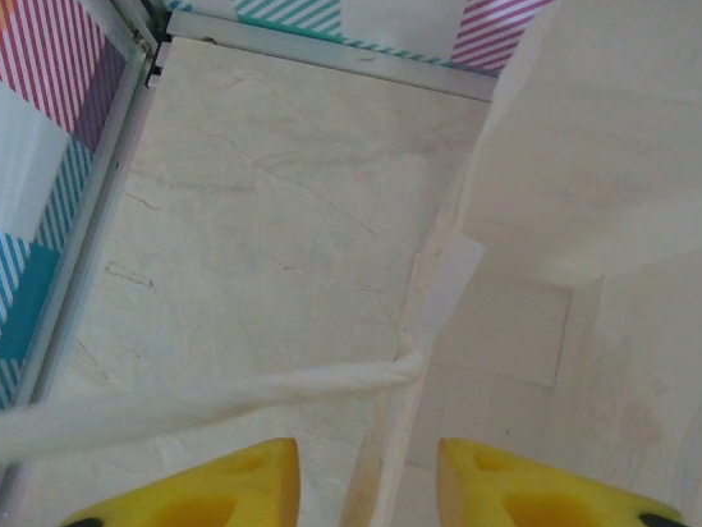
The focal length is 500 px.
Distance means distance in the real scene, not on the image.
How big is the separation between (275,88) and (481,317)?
0.227 meters

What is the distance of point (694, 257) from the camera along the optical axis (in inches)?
8.57

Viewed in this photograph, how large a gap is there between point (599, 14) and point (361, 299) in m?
0.267

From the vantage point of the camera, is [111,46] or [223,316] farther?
[111,46]

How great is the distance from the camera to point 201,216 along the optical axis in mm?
364

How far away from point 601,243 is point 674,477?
4.41 inches

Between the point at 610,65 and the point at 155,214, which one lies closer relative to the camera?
the point at 610,65

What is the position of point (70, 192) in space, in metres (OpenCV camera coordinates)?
(-0.222, -0.056, 0.402)

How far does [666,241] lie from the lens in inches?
8.76

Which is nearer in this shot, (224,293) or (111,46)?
(224,293)

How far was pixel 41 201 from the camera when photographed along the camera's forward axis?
1.232 ft

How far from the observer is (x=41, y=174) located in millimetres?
370

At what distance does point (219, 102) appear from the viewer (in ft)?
1.251

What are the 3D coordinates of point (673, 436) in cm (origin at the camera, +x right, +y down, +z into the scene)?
(14.1, 7.6, 21.3)

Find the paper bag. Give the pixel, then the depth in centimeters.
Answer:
[627,120], 13.9 centimeters

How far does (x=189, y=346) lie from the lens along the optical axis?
346mm

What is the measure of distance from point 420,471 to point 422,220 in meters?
0.171

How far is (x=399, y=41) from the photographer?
389 mm
